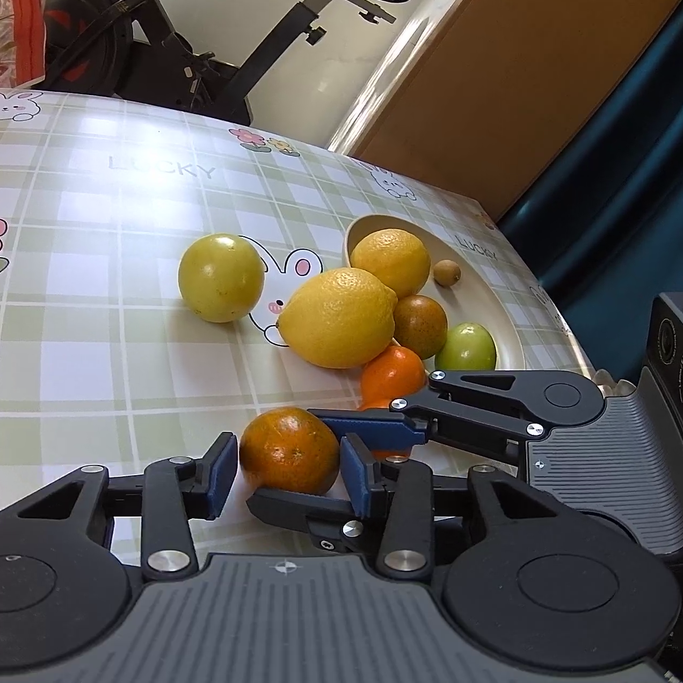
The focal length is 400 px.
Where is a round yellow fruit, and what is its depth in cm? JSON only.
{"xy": [221, 278], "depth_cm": 19.2}
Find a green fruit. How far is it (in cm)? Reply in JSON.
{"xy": [465, 346], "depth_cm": 24.8}
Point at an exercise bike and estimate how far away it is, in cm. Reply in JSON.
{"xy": [188, 50], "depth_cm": 63.8}
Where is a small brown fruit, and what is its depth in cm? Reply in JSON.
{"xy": [447, 273], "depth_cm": 34.8}
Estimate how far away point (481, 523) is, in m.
0.070
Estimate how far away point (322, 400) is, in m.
0.224
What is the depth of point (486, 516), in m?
0.069
